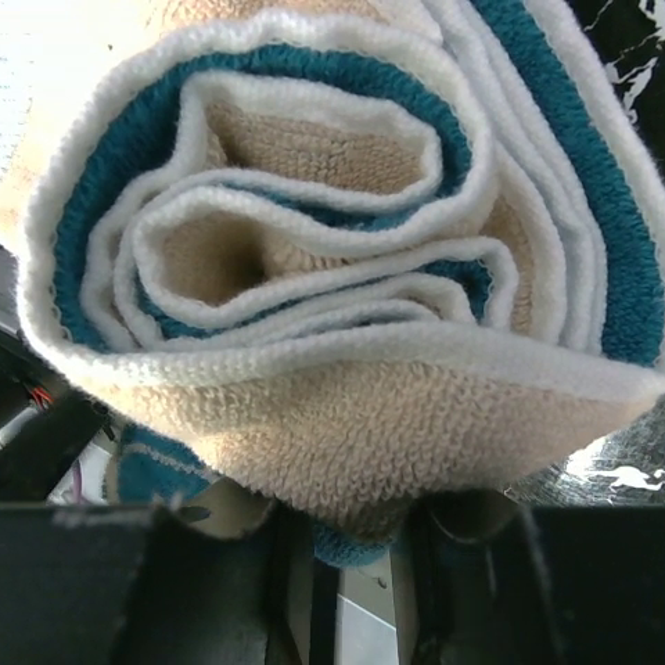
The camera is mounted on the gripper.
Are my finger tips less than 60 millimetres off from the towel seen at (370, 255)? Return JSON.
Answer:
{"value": false}
